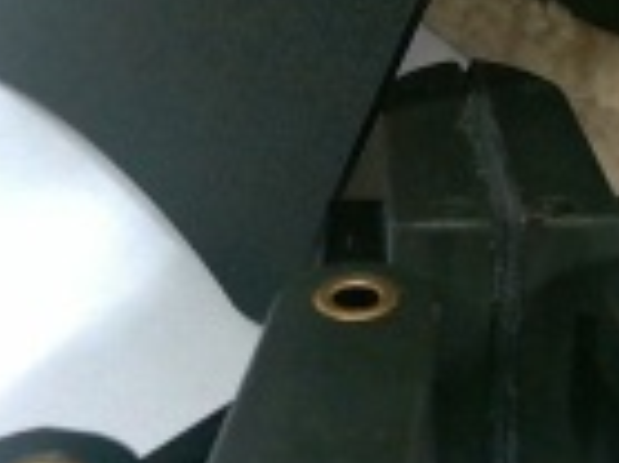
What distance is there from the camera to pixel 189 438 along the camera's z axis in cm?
7.5

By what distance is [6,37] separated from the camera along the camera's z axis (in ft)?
0.43

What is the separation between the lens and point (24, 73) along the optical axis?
13.2 cm

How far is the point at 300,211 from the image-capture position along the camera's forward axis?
0.11 meters

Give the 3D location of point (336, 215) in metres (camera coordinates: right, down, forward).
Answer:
(0.003, -0.002, 0.108)

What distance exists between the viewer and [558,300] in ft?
0.28

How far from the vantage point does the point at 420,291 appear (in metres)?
0.08

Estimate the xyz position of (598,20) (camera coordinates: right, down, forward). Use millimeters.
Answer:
(47, -34, 152)

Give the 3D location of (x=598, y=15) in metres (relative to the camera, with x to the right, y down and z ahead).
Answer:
(0.047, -0.035, 0.152)

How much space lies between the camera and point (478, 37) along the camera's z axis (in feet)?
0.47

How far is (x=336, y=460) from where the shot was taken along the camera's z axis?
64 mm

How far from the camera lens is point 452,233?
87 millimetres
